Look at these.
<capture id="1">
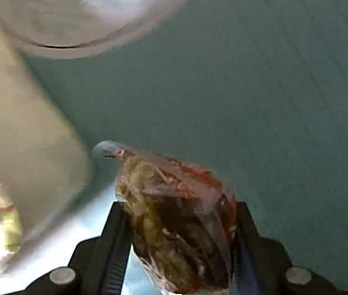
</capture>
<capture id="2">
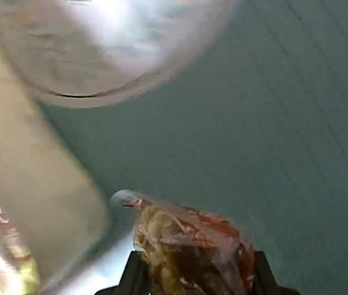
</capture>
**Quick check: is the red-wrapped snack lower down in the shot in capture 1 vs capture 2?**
no

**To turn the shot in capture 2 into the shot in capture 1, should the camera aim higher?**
no

